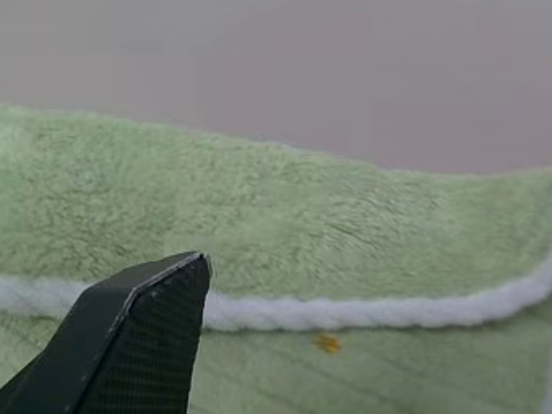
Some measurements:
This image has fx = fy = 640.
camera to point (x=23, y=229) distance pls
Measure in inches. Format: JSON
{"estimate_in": 6.9}
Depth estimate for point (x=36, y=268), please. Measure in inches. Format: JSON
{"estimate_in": 6.6}
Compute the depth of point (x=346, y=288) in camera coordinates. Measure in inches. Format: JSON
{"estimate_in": 6.5}
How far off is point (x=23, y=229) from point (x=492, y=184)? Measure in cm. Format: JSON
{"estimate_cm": 12.8}
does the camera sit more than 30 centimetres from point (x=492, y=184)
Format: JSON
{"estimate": false}
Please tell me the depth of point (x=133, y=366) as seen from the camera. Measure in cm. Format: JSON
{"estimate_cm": 7.3}
